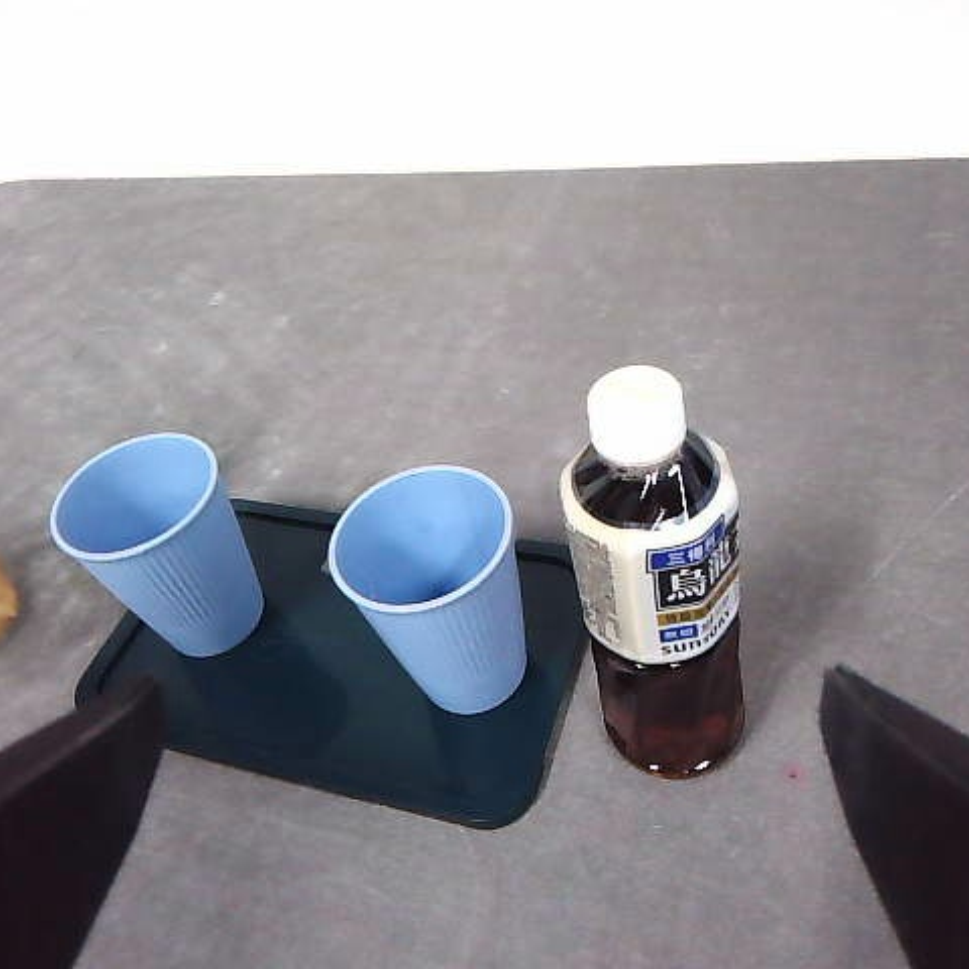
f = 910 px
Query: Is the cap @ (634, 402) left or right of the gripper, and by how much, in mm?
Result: 45 mm to the right, more or less.
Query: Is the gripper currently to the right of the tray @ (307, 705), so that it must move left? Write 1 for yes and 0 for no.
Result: 1
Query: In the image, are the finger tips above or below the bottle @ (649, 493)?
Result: The finger tips appear below the bottle @ (649, 493) in the image.
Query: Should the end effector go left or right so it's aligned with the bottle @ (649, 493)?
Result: Looks like right.
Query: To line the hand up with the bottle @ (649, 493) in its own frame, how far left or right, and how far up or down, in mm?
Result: It's 51 mm to the right and 39 mm down.
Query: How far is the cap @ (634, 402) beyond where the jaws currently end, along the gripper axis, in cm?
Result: Roughly 17.5 cm.
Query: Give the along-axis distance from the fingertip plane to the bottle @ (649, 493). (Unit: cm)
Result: The bottle @ (649, 493): 17.2 cm.
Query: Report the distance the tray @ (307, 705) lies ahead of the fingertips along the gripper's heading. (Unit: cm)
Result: Approx. 29.5 cm.
